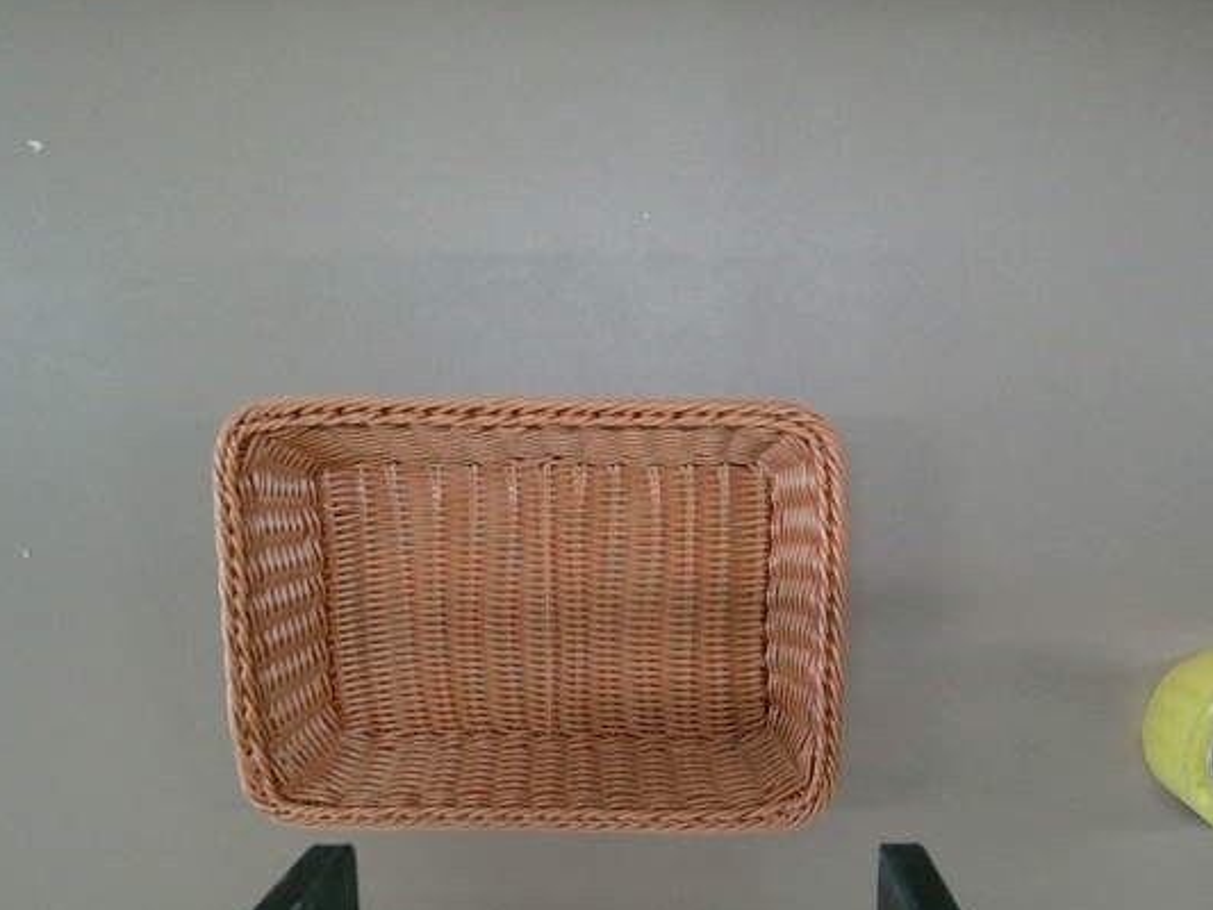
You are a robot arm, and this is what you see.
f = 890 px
To find the tape in a copy of this photo flipped top-to-bottom, should you look on the left or right?
Answer: right
Is the strip of image to the left of the tape wider than the strip to its right?
Answer: yes
